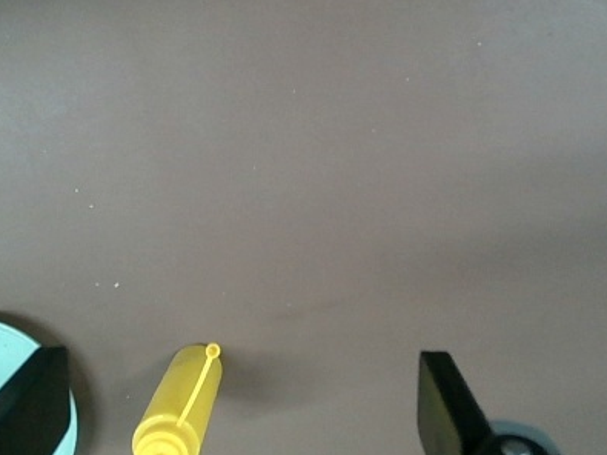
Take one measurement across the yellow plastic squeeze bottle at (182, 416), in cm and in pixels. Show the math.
Physical size ≈ 4.3 cm
Edge pixels: (150, 407), (206, 423)
Apparent size = √((206 − 150)² + (423 − 407)²) = 58 px
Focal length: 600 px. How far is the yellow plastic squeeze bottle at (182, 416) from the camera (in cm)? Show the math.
Distance = focal length × physical size / apparent size = 600 × 4.3 / 58 = 44.5 cm
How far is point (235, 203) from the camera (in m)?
0.547
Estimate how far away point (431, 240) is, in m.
0.547
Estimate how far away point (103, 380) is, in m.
0.556
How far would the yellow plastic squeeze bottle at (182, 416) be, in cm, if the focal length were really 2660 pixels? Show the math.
Distance = focal length × physical size / apparent size = 2660 × 4.3 / 58 = 197.2 cm
